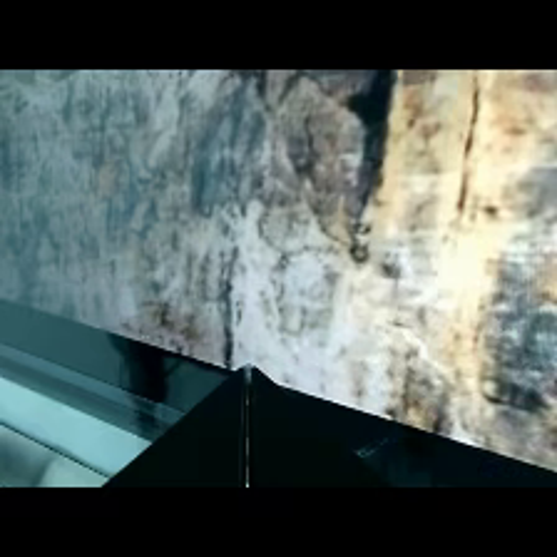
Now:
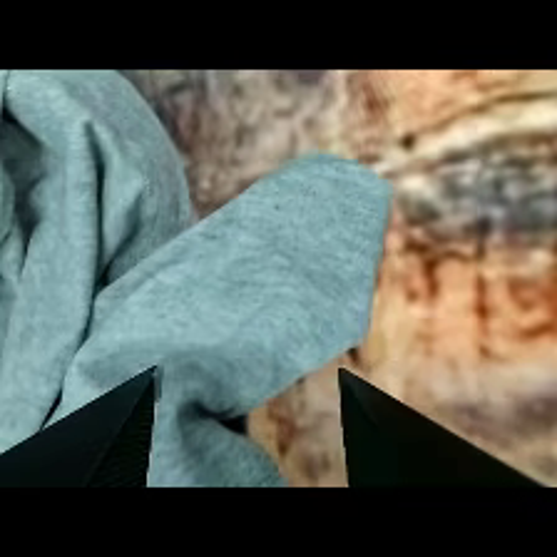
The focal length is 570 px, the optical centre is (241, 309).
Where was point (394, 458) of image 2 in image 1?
on the gripper
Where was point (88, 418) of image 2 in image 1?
on the gripper
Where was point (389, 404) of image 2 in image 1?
on the gripper
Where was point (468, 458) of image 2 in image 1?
on the gripper
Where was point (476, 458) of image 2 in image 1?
on the gripper
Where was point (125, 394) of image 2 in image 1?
on the gripper
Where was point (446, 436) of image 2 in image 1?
on the gripper
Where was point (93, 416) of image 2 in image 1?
on the gripper
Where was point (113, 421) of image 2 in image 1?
on the gripper
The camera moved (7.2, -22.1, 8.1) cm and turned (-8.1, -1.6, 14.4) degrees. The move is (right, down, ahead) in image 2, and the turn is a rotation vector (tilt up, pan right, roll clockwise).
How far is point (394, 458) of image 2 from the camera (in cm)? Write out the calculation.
Same point in image 1: it moves with the camera, so can't triangulate
Estimated depth ≈ 14.5 cm
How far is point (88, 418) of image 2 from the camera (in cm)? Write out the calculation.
Same point in image 1: it moves with the camera, so can't triangulate
Estimated depth ≈ 15.1 cm
